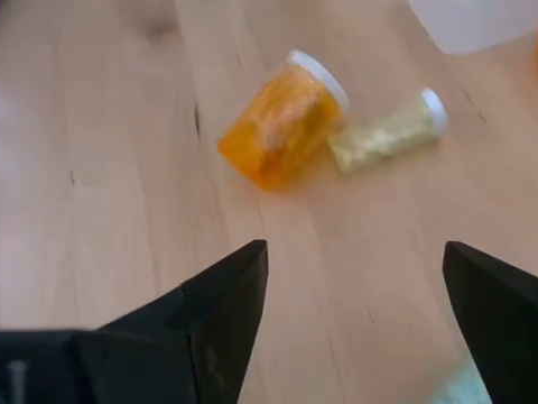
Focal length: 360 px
Suppose a coordinate system puts the white cap at (430, 99) at a lower x than the orange bottle at (271, 141). Toward which image side, right or left, does x increase?
=> Left
Which side of the orange bottle at (271, 141) would I tap, left or right as seen in the image, to move it farther from the white cap at (430, 99)?
=> Right
Does hugging the right side of the frame give less or more clearance from the yellowish bottle at (363, 145) than hugging the left side?
=> Less
Moving the yellowish bottle at (363, 145) away from the photo's centre by pulling: which side is the puller on, right or left?
=> Right
